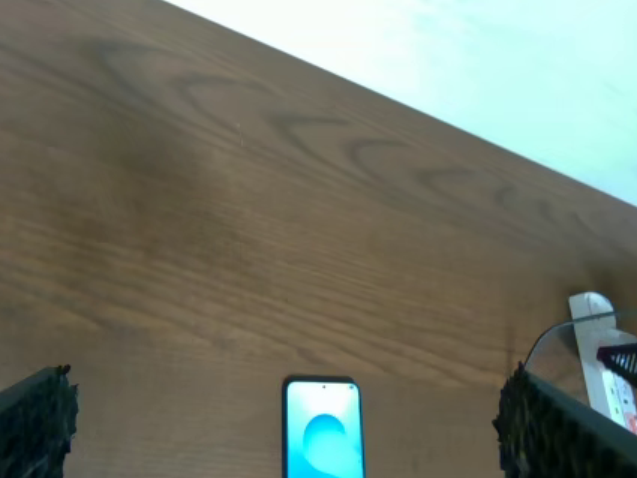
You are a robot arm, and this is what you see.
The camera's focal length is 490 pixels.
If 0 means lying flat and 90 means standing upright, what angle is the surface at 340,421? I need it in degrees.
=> 4
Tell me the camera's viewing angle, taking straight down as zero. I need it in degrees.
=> 38
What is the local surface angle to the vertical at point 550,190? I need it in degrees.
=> 90
